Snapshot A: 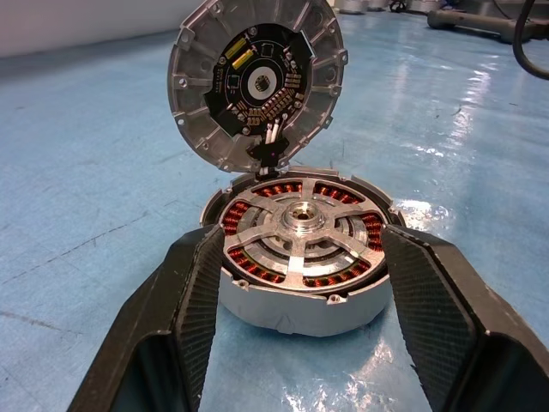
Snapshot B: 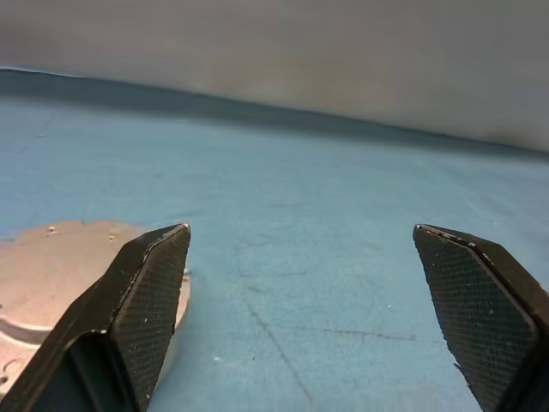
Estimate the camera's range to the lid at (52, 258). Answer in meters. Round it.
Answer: 0.14m.
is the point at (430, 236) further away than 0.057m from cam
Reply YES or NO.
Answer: YES.
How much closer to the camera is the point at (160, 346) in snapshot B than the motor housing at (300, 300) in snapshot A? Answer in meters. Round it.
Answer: 0.04m.
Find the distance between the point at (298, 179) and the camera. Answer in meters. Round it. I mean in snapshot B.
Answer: 0.38m.
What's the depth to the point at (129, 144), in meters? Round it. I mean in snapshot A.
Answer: 0.29m.
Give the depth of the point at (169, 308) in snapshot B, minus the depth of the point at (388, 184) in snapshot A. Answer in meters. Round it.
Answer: -0.15m.
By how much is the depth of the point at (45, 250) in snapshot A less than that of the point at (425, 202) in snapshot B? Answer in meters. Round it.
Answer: 0.21m.
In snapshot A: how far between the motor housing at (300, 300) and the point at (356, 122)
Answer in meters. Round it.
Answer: 0.24m.
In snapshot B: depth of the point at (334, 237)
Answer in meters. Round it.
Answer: 0.29m.
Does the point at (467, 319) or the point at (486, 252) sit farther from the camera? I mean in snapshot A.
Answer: The point at (486, 252).
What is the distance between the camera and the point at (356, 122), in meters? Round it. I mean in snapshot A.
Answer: 0.32m.
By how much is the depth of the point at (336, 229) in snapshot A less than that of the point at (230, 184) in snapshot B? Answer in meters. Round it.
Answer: 0.19m.
